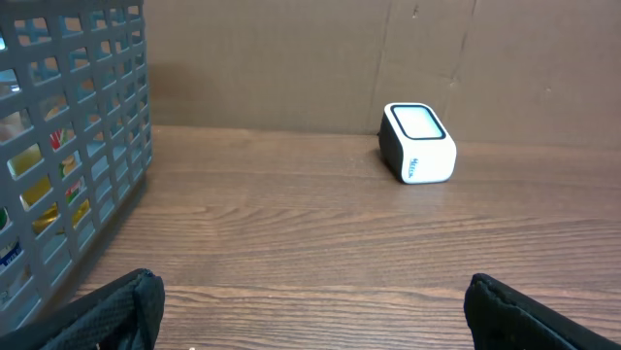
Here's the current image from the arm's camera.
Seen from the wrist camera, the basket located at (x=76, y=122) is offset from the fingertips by 0.17 m left.
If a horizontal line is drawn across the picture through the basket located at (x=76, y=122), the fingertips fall below it.
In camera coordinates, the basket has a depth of 0.23 m.
